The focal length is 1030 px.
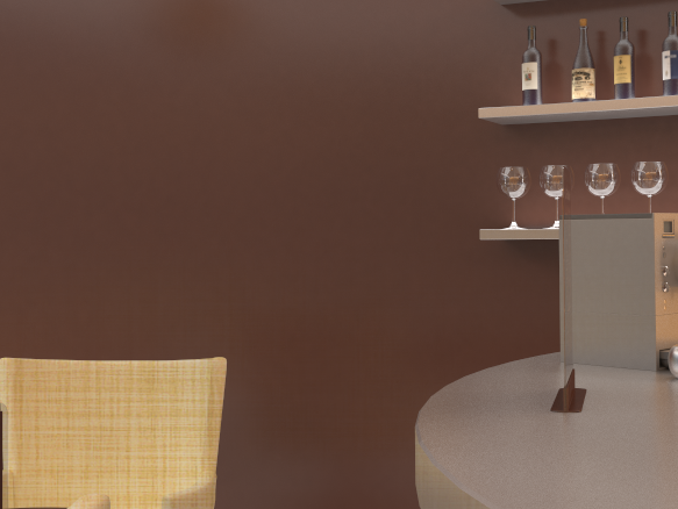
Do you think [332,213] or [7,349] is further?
[7,349]

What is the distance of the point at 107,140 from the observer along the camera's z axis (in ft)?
14.1

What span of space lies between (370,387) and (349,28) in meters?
1.40

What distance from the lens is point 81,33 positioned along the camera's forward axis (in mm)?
4305

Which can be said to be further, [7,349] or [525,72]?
[7,349]

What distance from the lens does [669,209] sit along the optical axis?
11.3ft

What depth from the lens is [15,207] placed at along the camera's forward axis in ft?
14.3

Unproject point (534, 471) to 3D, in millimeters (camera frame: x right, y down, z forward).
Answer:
(247, 273, 1300)

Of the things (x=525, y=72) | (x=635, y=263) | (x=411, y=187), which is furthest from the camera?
(x=411, y=187)

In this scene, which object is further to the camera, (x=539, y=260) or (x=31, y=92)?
(x=31, y=92)

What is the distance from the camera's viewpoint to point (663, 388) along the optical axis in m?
1.94

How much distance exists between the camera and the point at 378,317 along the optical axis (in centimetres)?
398

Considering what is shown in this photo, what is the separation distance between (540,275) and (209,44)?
64.0 inches

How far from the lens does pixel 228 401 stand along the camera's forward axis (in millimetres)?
4187

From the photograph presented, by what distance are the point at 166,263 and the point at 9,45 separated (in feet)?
3.71

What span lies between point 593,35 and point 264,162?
138 cm

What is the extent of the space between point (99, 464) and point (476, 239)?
5.00 feet

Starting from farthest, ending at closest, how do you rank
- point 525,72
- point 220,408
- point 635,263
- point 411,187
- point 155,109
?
point 155,109
point 411,187
point 525,72
point 220,408
point 635,263

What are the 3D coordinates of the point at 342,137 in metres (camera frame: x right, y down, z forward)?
(0.01, -0.46, 4.01)

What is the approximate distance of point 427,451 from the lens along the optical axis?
144 centimetres

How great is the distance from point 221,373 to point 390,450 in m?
0.98

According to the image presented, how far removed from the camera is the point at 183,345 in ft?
13.9

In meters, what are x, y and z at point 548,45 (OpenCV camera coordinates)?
(0.76, -0.76, 3.67)
